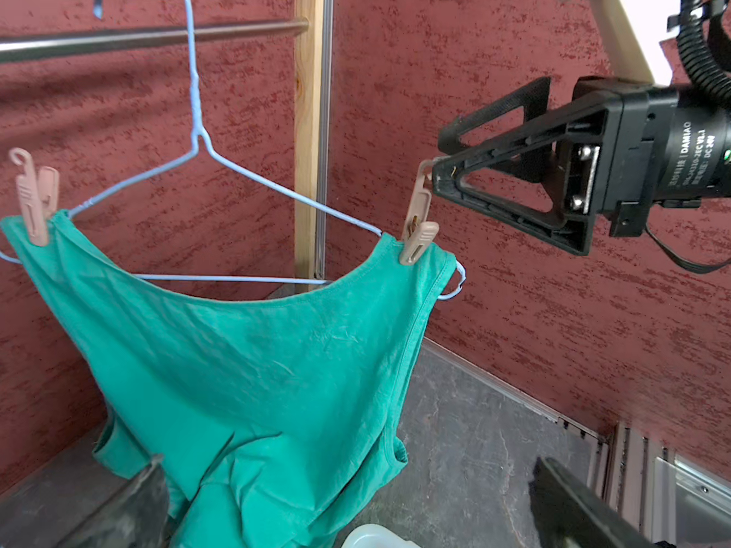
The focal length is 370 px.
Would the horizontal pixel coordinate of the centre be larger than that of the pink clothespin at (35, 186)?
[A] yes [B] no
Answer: A
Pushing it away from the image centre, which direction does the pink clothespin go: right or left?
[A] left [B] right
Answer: A
